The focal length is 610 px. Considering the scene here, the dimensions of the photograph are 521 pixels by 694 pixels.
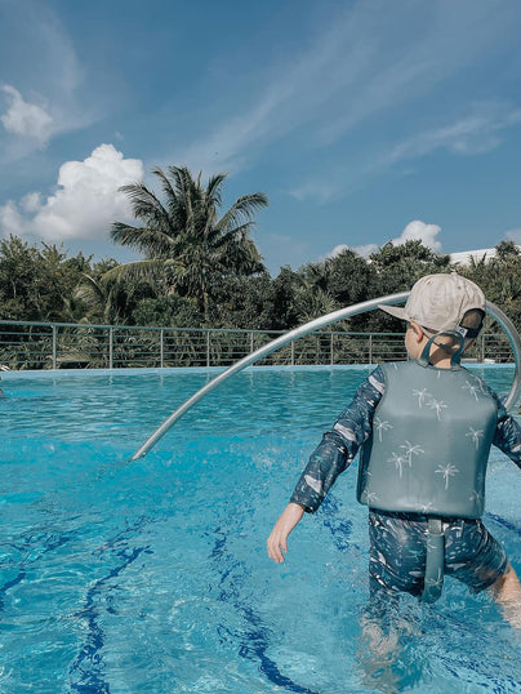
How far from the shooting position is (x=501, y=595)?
2.19 meters

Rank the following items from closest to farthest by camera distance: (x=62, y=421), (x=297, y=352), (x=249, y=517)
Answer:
(x=249, y=517), (x=62, y=421), (x=297, y=352)

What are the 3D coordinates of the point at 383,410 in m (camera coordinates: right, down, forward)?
(0.40, 0.21, 1.97)

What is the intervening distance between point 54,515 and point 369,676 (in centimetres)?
277

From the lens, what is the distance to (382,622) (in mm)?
2196

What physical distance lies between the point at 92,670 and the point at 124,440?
187 inches

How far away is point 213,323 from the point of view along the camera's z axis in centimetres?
2218

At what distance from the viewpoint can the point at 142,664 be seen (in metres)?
2.17

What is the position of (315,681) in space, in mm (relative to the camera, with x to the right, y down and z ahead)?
(186, 1139, 2041)

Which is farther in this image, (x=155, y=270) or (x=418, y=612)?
(x=155, y=270)

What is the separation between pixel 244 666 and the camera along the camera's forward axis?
216 centimetres

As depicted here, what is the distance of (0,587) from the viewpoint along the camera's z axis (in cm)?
293

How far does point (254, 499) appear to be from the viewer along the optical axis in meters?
4.78

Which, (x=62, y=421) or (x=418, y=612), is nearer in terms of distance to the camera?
(x=418, y=612)

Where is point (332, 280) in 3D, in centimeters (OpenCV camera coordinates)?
(307, -284, 2648)

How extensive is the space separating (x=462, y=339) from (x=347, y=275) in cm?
2488

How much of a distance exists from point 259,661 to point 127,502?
2.59 m

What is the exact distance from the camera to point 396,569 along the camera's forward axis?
2.03m

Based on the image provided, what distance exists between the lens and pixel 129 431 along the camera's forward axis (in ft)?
24.3

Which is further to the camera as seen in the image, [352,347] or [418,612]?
[352,347]

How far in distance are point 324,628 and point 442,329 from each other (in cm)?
132

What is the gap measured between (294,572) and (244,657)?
1009 millimetres

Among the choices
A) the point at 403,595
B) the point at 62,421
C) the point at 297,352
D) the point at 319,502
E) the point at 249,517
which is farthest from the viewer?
the point at 297,352
